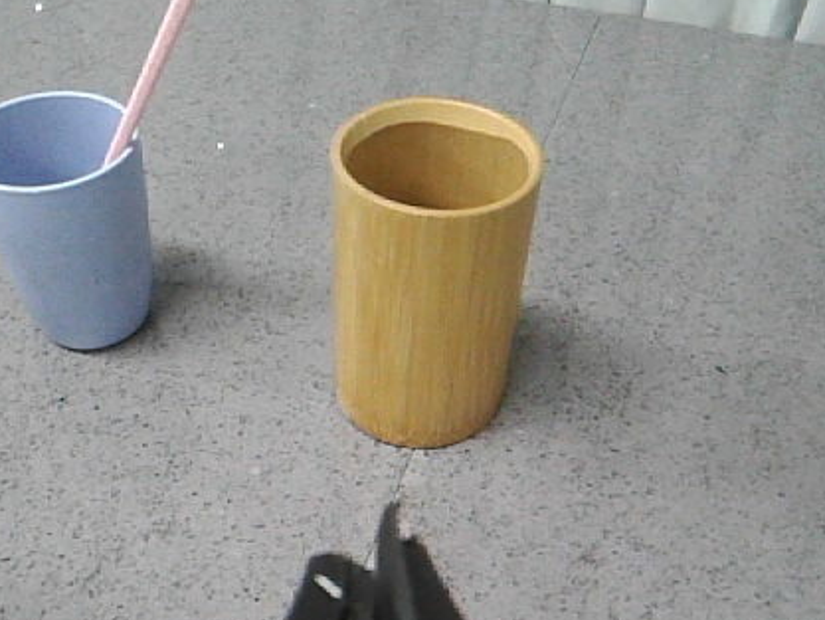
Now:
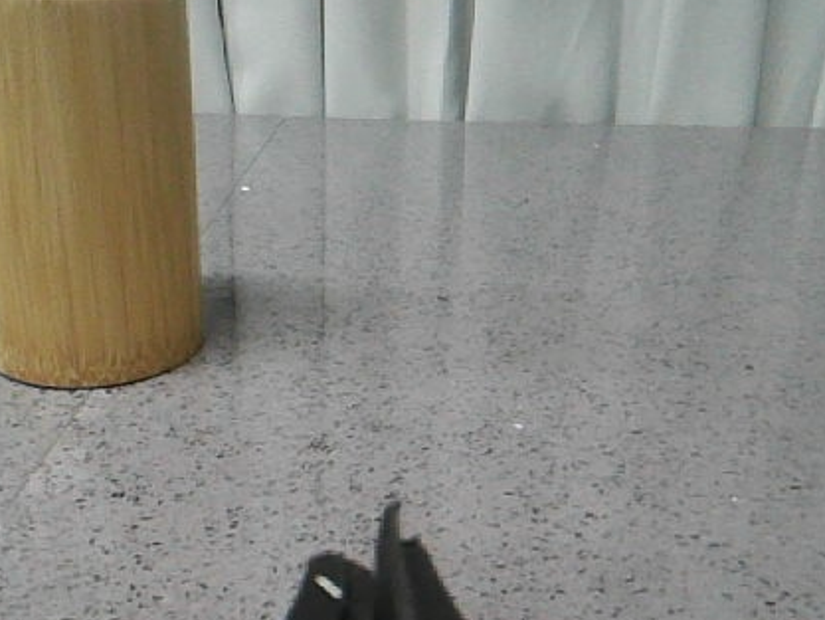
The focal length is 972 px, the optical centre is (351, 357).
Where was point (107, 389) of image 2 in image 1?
[425, 451]
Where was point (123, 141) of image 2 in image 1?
[470, 301]
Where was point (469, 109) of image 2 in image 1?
[802, 27]
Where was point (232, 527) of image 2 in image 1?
out of view
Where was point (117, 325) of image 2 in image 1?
[441, 413]
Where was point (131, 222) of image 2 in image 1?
[465, 351]
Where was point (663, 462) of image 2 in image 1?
out of view
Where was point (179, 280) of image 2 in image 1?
[493, 375]
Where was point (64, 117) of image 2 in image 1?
[428, 288]
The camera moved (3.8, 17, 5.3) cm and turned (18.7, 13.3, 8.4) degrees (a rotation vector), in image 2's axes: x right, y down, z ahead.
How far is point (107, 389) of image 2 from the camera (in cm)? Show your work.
Match in image 1: (425, 451)
Lens distortion: small
With the camera's turn undone = (425, 451) rotated by (-18.7, -13.3, -8.4) degrees = (233, 801)
Shift in y = 801 - 389 = 412 px
Pixels from centre = 801 - 357 = 444 px
Depth = (focal length * move down - pixels from centre * move ahead) / shift = (972 * 17 - 444 * 5.3) / 412 = (16524 - 2353.2) / 412 = 14170.8 / 412 = 34.4 cm
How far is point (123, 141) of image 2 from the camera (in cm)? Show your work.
Match in image 1: (470, 301)
Lens distortion: small
With the camera's turn undone = (470, 301) rotated by (-18.7, -13.3, -8.4) degrees = (257, 624)
Shift in y = 624 - 141 = 483 px
Pixels from centre = 624 - 357 = 267 px
Depth = (focal length * move down - pixels from centre * move ahead) / shift = (972 * 17 - 267 * 5.3) / 483 = (16524 - 1415.1) / 483 = 15108.9 / 483 = 31.3 cm
